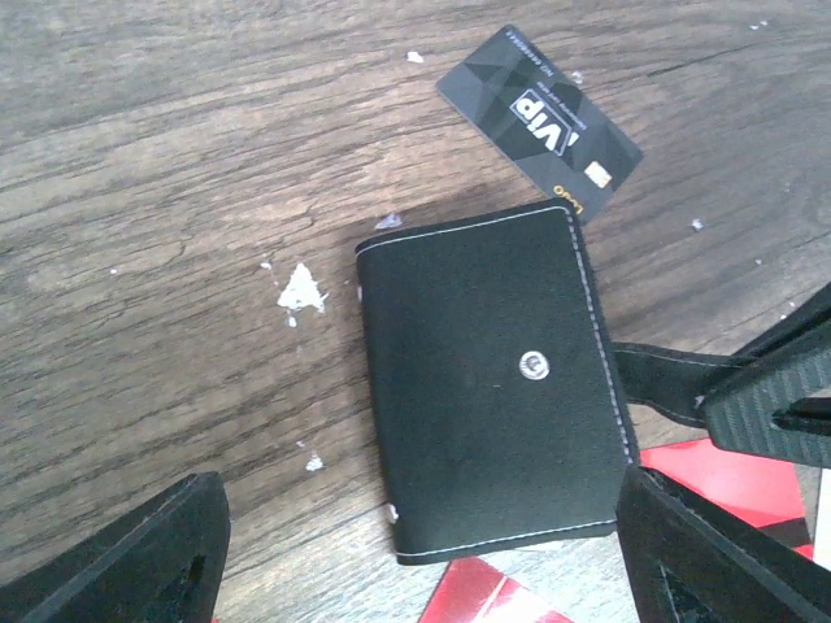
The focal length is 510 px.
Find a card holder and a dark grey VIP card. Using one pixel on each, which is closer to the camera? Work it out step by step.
Card holder: pixel (507, 440), depth ≈ 15.7 cm
Dark grey VIP card: pixel (507, 87), depth ≈ 21.8 cm
Compare the depths: 15.7 < 21.8
Closer: card holder
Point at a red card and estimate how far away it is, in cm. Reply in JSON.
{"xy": [474, 593], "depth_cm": 17.1}
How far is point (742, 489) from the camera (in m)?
0.204
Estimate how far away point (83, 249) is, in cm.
16.4
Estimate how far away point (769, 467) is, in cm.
21.0
